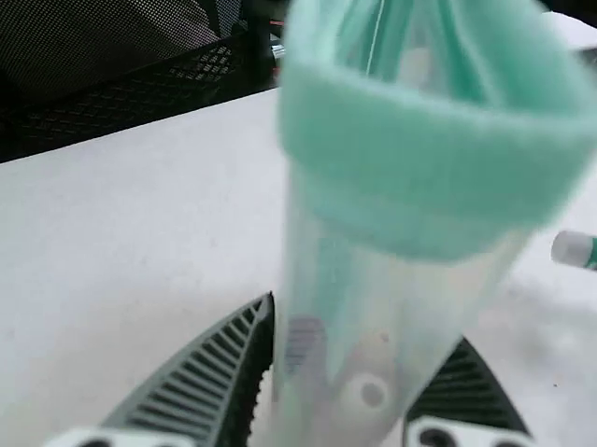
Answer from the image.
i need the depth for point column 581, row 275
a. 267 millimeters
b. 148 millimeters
a
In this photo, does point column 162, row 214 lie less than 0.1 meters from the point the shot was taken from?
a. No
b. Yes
a
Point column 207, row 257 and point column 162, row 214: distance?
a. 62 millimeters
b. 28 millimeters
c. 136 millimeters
a
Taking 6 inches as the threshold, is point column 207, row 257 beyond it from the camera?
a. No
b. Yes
b
